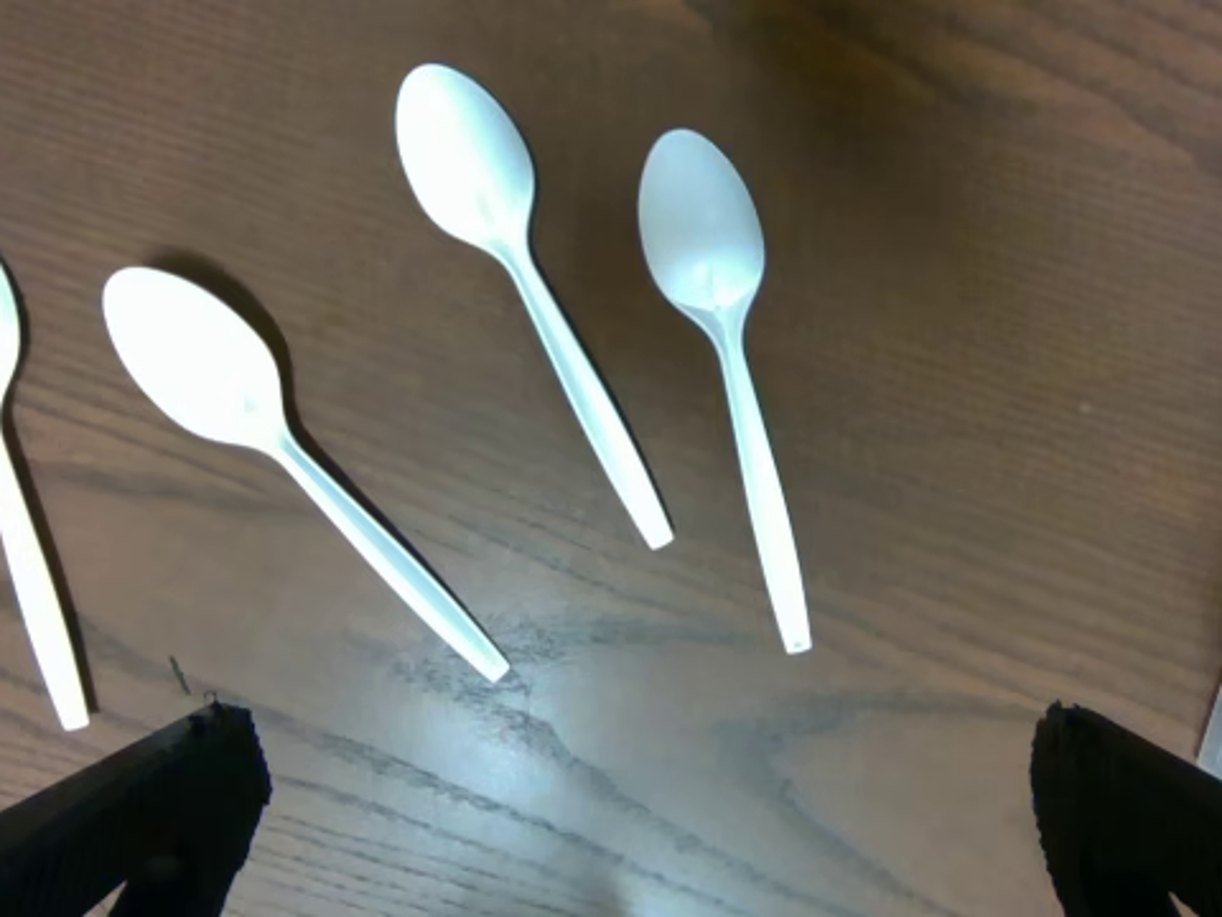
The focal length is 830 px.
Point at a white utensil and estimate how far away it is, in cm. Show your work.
Location: (464, 154)
Endpoints: (413, 70), (663, 508)
Span in the image = √((663 − 413)² + (508 − 70)²) = 504 px
Real span ≈ 15.8 cm
Depth = focal length × real span / span in the image = 830 × 15.8 / 504 = 26.0 cm
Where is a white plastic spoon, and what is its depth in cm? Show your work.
Location: (192, 352)
Endpoints: (113, 275), (506, 668)
Span in the image = √((506 − 113)² + (668 − 275)²) = 556 px
Real span ≈ 17.5 cm
Depth = focal length × real span / span in the image = 830 × 17.5 / 556 = 26.1 cm
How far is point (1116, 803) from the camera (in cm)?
7.9
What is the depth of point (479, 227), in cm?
25.8
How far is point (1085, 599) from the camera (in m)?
0.266
